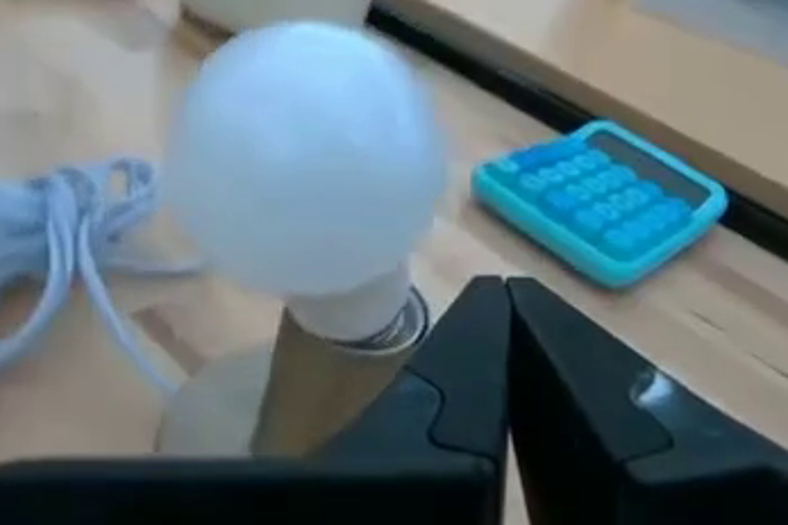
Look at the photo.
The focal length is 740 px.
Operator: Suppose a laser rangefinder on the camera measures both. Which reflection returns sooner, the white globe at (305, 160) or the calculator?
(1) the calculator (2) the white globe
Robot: 2
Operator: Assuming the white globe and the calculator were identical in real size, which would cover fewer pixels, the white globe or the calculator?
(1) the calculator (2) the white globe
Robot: 1
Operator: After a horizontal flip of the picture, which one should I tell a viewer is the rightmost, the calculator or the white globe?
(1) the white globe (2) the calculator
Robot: 1
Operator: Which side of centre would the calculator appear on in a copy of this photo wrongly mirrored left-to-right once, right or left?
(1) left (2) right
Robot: 1
